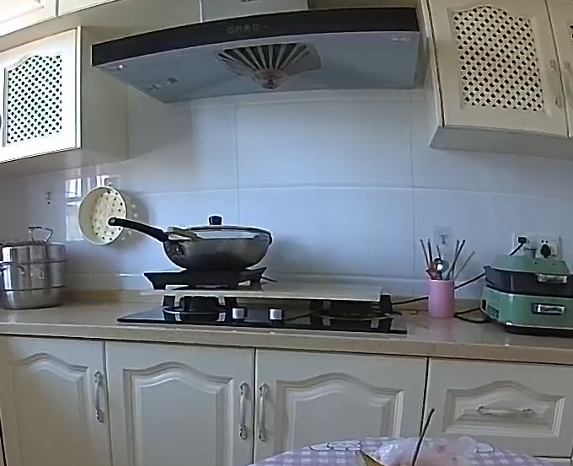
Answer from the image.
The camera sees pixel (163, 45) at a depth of 1354 millimetres.
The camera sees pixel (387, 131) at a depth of 1747 millimetres.
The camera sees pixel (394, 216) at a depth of 1729 millimetres.
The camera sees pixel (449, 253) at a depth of 1689 millimetres.
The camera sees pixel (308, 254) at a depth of 1776 millimetres.
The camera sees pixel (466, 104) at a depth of 1388 millimetres.
